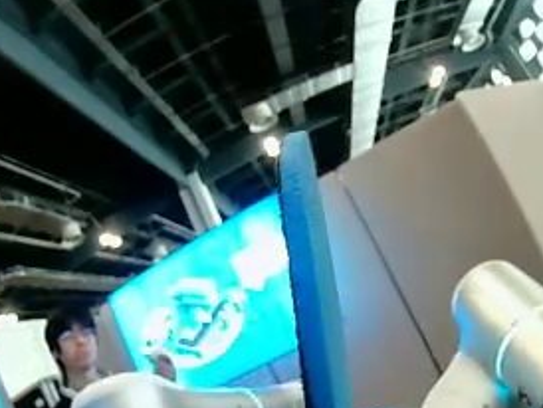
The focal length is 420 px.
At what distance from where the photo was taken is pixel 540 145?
5.507 feet

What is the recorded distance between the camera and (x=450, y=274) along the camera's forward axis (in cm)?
175.6

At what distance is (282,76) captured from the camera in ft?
22.18

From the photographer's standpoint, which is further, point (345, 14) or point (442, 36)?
point (442, 36)

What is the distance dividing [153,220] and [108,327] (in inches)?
231.98

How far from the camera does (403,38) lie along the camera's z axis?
22.219 ft

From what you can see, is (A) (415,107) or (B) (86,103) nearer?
(B) (86,103)

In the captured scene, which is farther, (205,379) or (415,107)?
(415,107)

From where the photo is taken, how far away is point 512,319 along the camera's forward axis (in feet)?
1.05

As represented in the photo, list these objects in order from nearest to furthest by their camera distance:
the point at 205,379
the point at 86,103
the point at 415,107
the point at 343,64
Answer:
the point at 205,379
the point at 86,103
the point at 343,64
the point at 415,107

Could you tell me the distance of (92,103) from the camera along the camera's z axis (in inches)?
219.86

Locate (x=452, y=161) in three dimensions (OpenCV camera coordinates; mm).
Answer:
(790, -217, 1739)

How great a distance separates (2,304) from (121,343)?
19.887 feet

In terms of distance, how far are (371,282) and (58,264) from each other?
6796mm

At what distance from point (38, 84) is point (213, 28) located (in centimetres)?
262.9

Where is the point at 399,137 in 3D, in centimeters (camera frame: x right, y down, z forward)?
(58.3, -32.8, 189.1)

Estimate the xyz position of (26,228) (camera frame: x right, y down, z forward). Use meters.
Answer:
(-4.113, 0.158, 6.150)

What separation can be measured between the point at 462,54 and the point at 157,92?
5.19 m

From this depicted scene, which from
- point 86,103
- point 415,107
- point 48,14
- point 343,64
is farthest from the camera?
point 415,107

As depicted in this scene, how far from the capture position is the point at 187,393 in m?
0.43

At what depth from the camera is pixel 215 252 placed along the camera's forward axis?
184.1 cm

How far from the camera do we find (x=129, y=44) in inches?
221.75

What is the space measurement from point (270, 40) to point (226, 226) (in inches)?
191.08
